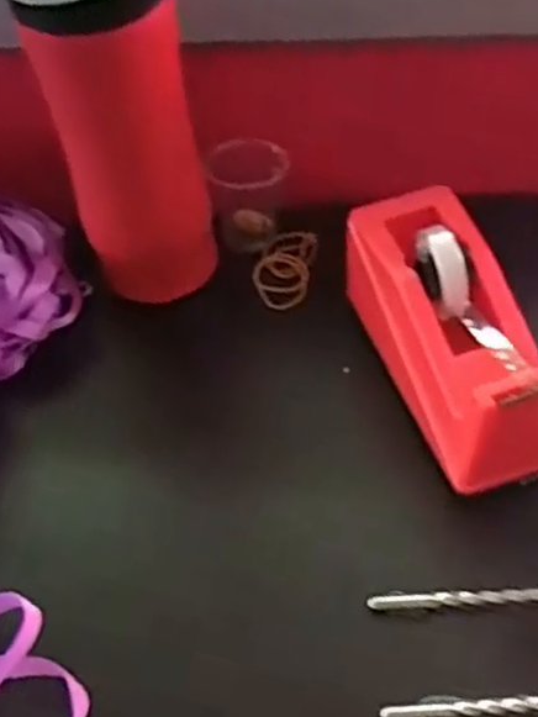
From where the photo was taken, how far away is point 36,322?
0.49 metres

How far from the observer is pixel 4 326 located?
0.49 metres

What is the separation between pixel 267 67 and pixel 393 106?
0.08 m

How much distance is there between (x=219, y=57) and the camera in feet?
1.63

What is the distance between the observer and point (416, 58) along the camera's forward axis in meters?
0.52

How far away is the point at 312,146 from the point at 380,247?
4.83 inches

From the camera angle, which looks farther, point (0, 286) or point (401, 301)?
point (0, 286)

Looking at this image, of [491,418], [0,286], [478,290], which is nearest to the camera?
[491,418]

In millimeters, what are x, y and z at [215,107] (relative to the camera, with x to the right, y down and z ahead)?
(-30, -143, 512)

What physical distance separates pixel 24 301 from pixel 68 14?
0.505 feet

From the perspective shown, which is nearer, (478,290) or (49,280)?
(478,290)

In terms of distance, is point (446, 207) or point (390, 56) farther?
point (390, 56)

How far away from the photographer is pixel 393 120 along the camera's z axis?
1.761 ft

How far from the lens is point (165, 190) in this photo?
0.47 meters

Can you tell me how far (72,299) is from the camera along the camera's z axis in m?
0.51

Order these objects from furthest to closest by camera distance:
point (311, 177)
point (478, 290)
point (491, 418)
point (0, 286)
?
point (311, 177), point (0, 286), point (478, 290), point (491, 418)

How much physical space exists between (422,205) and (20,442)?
26.8 centimetres

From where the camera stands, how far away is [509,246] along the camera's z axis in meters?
0.55

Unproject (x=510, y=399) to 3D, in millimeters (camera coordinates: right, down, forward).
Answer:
(105, 18, 373)

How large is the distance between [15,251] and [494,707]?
366mm

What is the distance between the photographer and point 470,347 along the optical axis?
1.347 ft

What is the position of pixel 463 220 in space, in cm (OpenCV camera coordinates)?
(10.1, -7.1, 45.4)

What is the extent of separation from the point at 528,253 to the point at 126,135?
261 millimetres
